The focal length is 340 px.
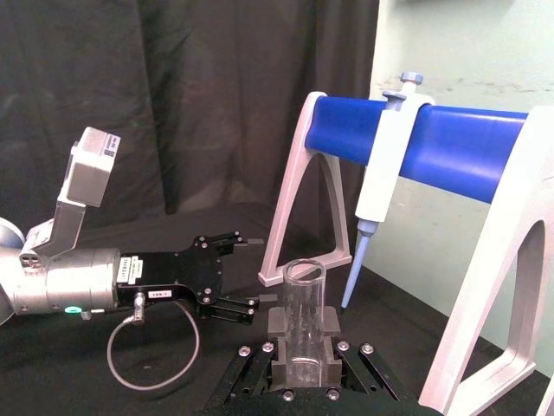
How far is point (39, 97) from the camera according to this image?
572mm

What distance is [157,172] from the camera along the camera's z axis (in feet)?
2.345

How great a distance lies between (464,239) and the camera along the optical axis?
2.343 feet

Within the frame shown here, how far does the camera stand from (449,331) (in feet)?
0.886

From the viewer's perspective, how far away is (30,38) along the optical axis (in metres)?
0.538

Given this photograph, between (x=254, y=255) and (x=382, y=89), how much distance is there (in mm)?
522

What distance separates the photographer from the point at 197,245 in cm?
36.2

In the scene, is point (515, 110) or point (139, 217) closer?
point (515, 110)

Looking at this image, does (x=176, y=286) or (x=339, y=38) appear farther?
(x=339, y=38)

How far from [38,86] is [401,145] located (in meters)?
0.590

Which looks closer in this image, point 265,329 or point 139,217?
point 265,329

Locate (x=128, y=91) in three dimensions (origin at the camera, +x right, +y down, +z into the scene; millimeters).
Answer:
(-275, -218, 631)

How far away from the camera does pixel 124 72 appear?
0.616 m

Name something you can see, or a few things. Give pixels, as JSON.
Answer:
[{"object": "test tube", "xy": [303, 315]}]

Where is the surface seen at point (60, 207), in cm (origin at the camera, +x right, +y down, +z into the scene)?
(-15.4, -0.1, 24.0)

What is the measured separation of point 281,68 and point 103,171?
2.040 feet

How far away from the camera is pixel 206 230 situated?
0.696 metres

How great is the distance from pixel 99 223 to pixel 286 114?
1.560ft
